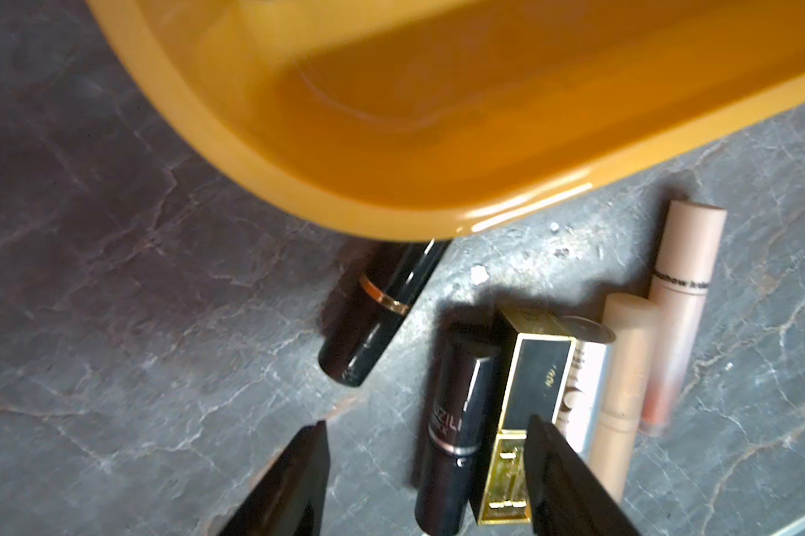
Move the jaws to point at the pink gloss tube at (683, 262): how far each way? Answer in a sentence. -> Shift 98 mm to the right and 8 mm up.
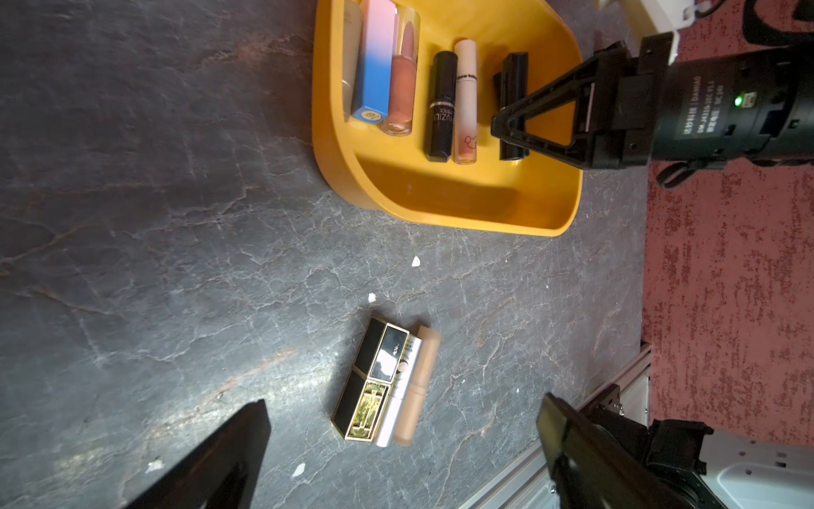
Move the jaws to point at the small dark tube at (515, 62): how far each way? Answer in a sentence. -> Shift 102 mm to the right and 115 mm up.
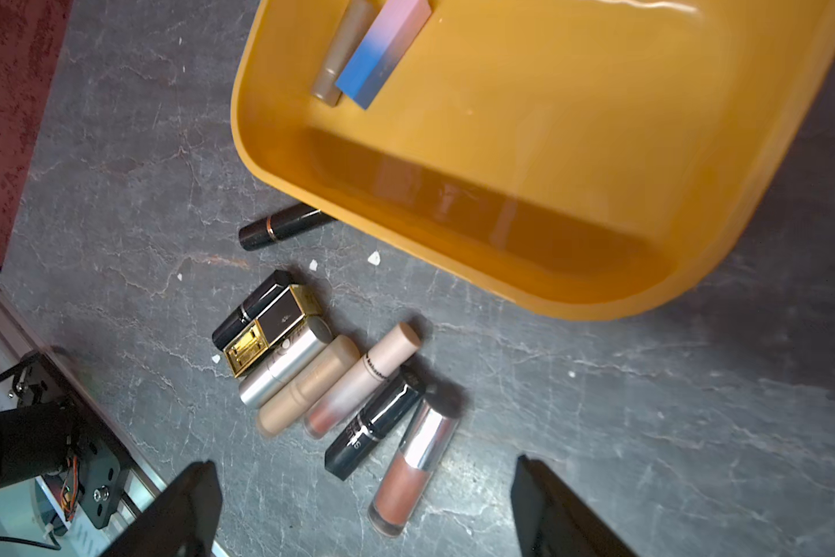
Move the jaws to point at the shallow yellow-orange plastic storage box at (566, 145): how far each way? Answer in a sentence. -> Shift 106 mm to the right and 48 mm up.
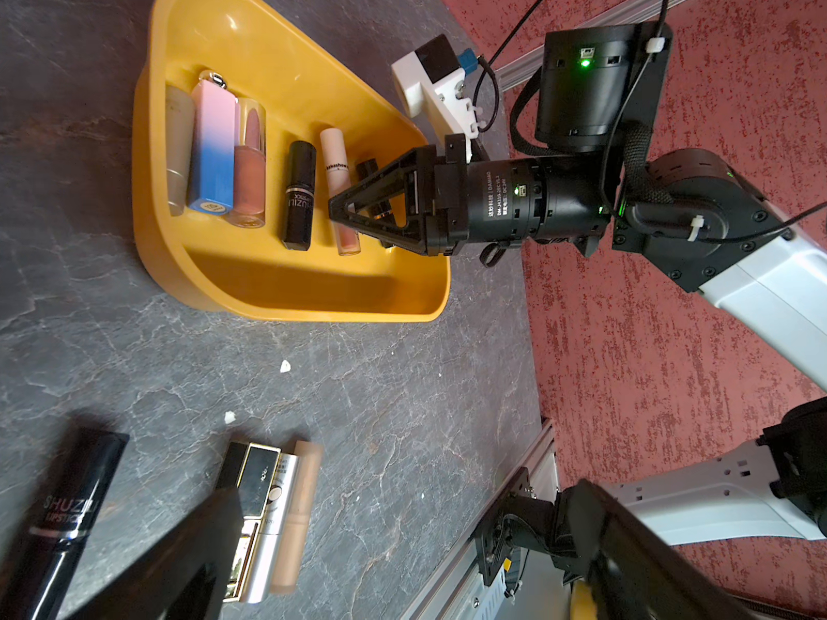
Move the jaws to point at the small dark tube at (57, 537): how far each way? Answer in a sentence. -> Shift 148 mm to the left and 59 mm down.
